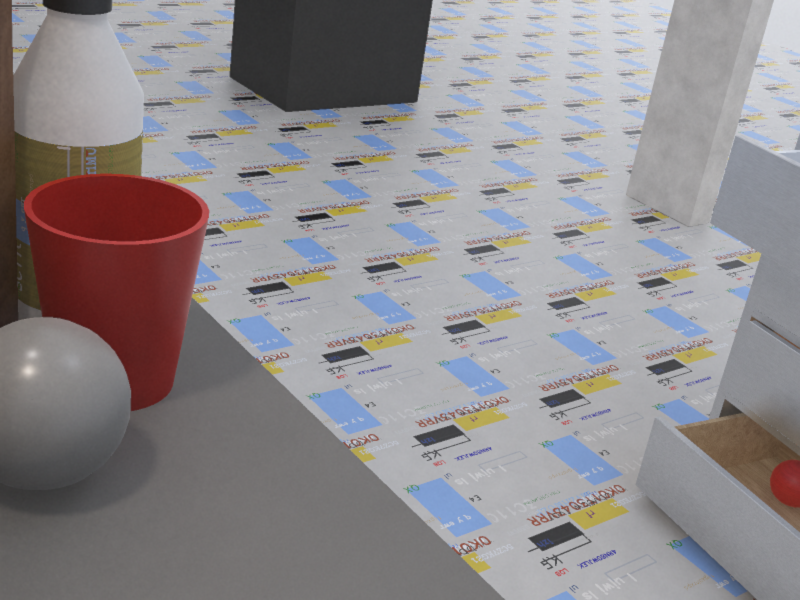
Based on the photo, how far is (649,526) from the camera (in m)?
1.59

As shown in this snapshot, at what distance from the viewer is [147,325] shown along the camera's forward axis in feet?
1.51

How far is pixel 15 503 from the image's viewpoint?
0.42 m

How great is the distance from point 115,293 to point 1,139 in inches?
3.50

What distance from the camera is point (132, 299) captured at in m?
0.45

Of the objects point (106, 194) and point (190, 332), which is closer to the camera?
point (106, 194)

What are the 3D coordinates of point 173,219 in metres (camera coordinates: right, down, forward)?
(-0.104, -0.037, 0.496)

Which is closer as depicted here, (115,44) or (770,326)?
(115,44)

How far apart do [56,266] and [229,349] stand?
121 millimetres

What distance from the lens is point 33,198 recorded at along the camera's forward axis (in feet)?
1.51

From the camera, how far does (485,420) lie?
5.847 ft

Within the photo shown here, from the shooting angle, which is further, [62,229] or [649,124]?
[649,124]

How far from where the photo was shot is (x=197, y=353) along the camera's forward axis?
53.4 cm

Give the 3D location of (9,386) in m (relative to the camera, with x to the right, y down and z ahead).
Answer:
(-0.140, 0.031, 0.388)

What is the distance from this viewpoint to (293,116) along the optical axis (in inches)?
121.24

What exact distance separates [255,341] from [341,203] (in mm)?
712

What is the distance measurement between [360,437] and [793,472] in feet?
2.15

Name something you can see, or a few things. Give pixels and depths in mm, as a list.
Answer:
- ball (58,403): 390 mm
